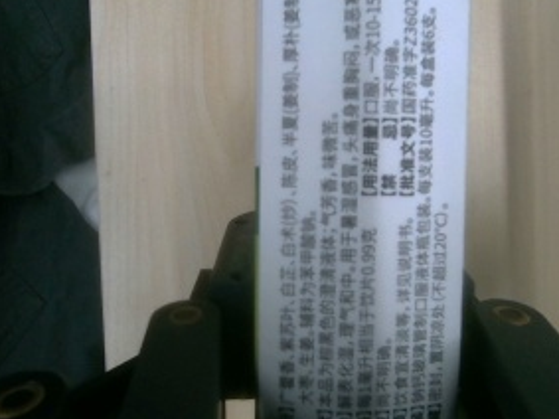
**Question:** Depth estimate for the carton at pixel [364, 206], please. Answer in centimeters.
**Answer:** About 6.2 cm

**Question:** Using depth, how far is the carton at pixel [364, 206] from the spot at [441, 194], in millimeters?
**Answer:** About 12 mm

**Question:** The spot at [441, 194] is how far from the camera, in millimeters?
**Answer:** About 64 mm

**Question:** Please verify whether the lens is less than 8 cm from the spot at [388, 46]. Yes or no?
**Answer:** Yes

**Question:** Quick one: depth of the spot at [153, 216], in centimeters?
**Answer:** About 18.9 cm

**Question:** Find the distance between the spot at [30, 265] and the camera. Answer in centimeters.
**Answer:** About 26.1 cm

